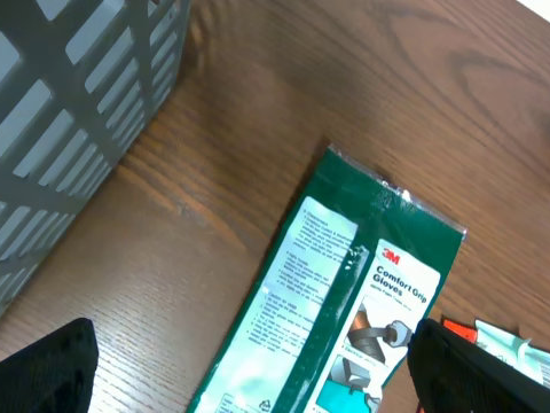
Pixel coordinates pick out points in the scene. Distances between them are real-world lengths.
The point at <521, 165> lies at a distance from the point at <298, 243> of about 0.236 metres.
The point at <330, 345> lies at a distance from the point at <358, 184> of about 0.126 metres.
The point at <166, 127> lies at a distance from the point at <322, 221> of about 0.144 metres.
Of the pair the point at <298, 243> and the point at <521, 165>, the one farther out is the point at <521, 165>.
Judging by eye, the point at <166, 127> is 0.291 metres from the camera.
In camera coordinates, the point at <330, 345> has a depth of 0.277 metres.
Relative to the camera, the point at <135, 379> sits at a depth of 0.264 metres.
